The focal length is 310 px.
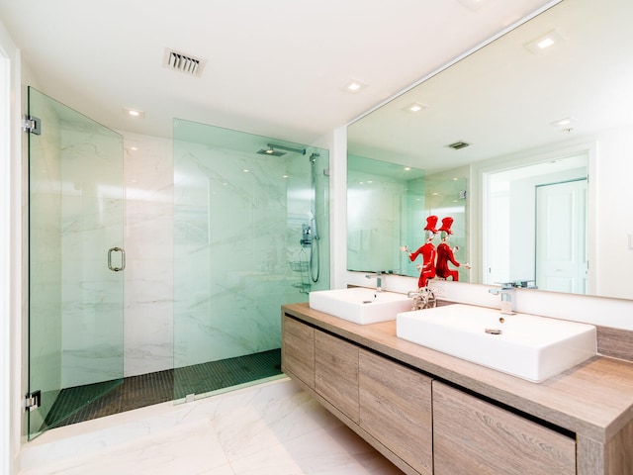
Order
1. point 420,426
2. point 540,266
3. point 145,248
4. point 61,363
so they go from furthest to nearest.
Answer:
1. point 145,248
2. point 61,363
3. point 540,266
4. point 420,426

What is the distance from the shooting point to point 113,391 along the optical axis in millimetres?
2434

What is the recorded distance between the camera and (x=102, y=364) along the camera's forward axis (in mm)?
2486

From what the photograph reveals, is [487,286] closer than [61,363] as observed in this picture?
Yes

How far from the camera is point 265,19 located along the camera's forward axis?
1.42 metres

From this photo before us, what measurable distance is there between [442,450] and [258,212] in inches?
81.3

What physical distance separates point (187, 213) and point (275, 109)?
103 cm

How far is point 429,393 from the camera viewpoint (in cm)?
116

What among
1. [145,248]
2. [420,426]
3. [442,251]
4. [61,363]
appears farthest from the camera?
[145,248]

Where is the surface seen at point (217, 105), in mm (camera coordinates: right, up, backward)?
(-717, 953, -2258)

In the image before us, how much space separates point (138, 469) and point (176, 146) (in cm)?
201

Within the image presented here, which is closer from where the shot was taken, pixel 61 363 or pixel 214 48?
pixel 214 48

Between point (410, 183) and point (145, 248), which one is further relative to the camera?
point (145, 248)

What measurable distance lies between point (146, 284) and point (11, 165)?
1.52 meters

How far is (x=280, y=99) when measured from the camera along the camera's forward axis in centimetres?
218

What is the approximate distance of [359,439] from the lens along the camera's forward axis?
1.90 metres

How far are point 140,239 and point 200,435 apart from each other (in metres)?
1.73

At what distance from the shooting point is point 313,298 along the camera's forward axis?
216 centimetres

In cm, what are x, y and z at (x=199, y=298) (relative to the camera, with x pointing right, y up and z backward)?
(-94, -49, -251)

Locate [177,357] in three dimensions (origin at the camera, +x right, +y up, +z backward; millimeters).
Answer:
(-1043, -902, -2348)

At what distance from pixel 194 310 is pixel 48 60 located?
5.90 feet

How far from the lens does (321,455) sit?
69.2 inches

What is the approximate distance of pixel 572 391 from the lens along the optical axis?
92 centimetres
